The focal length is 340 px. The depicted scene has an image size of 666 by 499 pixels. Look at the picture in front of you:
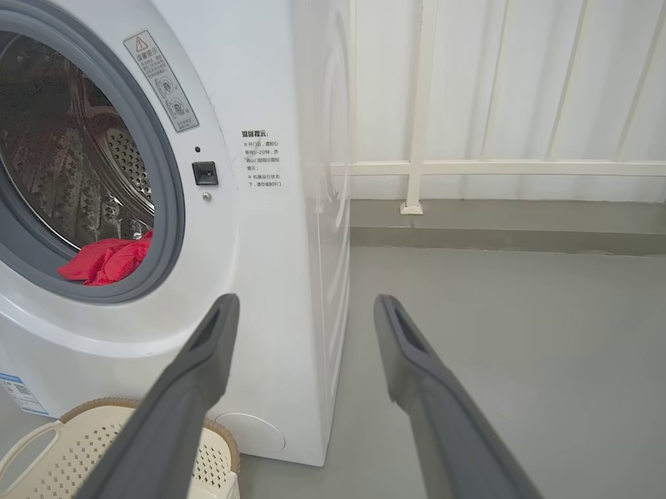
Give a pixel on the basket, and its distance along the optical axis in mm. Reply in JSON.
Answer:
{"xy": [60, 444], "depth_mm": 426}

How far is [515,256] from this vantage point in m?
1.128

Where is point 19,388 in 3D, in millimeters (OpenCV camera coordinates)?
(-570, 251, 527)

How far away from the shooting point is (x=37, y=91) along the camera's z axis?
22.23 inches

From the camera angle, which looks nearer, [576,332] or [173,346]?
[173,346]

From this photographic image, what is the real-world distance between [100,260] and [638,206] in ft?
5.260

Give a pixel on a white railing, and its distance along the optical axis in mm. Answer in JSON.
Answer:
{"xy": [510, 166], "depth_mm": 1210}

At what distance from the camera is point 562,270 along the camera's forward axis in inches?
41.13

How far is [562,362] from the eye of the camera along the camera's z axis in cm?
72.7

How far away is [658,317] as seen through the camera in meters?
0.844

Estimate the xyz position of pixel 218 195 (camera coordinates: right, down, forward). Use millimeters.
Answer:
(-113, -54, 327)

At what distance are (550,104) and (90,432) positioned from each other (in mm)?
1472

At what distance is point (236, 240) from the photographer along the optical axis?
0.336 meters

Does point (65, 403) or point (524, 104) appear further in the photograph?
point (524, 104)

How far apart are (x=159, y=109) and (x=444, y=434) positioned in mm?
334

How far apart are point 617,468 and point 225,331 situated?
2.338 feet

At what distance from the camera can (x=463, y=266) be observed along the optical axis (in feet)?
3.565

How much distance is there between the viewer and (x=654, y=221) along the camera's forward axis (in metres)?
1.153

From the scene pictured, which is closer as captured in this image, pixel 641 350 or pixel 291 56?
pixel 291 56
